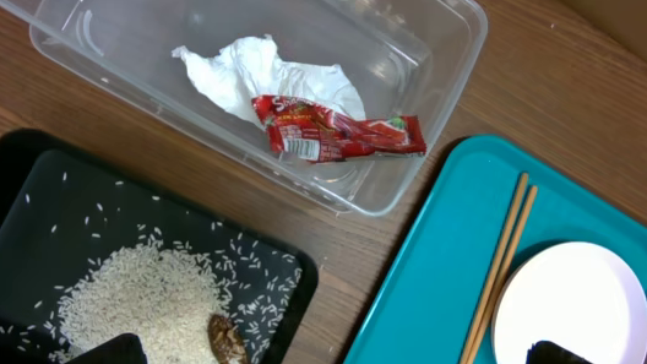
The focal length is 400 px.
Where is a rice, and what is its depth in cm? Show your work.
Location: (148, 295)
Opposite edges: (71, 293), (207, 337)
Apparent size = sqrt((207 - 71)^2 + (337 - 293)^2) = 143 px
Real size: about 12.1 cm
Distance from the camera = focal length * real size / apparent size = 400 * 12.1 / 143 = 33.8 cm
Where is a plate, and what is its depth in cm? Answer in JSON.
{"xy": [574, 305], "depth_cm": 42.6}
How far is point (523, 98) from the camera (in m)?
0.422
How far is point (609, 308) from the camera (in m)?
0.433
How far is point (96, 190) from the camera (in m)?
0.340
